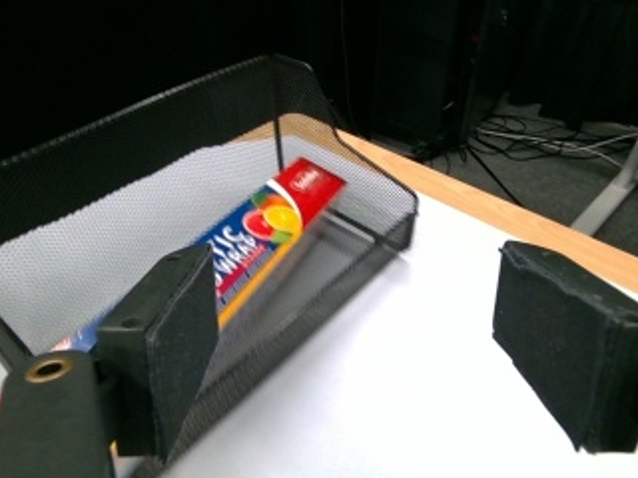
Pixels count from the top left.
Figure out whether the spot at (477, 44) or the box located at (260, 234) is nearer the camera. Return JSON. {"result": "box located at (260, 234)"}
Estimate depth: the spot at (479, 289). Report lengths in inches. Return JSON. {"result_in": 15.5}
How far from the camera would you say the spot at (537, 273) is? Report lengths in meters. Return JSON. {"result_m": 0.084}
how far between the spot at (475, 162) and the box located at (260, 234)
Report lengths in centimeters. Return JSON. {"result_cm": 163.1}
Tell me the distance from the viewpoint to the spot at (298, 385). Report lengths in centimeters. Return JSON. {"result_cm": 32.7}
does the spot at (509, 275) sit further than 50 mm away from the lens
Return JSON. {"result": true}
